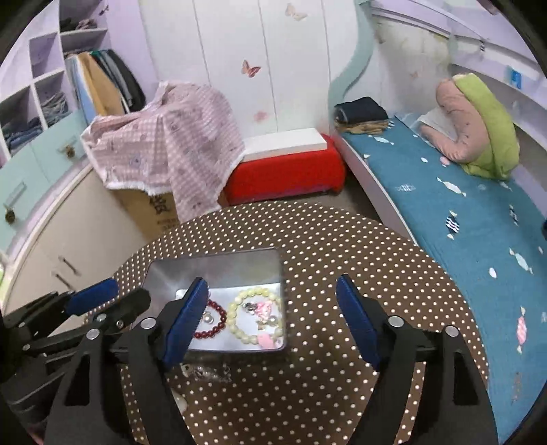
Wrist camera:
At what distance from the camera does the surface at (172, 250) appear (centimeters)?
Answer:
31.0 cm
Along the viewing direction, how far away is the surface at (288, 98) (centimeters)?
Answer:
125.6 cm
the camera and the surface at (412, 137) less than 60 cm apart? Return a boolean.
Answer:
False
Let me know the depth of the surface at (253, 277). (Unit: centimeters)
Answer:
22.5 cm
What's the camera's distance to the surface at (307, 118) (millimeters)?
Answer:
1368 mm
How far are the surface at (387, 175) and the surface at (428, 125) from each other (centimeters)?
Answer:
66.7 cm
